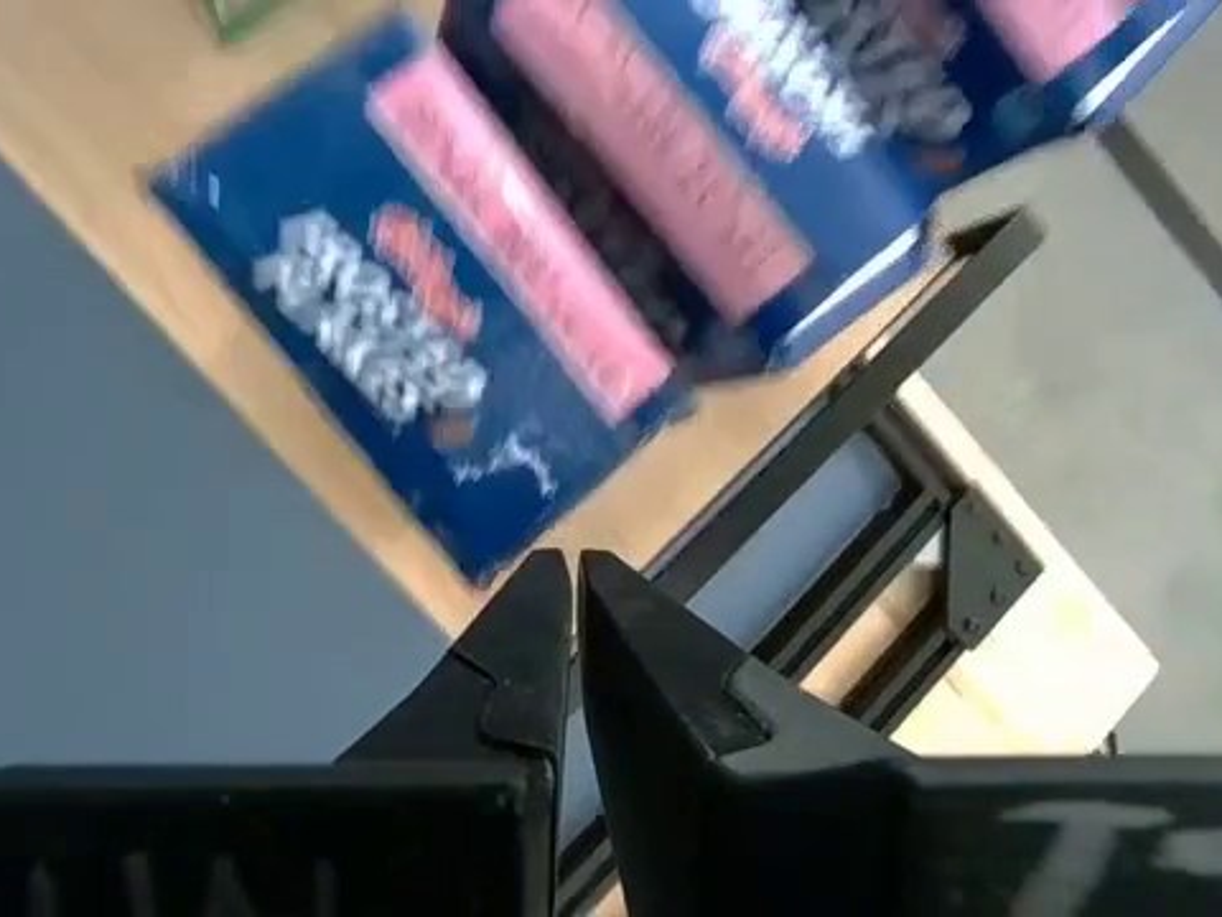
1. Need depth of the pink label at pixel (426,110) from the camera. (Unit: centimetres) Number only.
11.1
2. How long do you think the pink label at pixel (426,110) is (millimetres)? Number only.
56
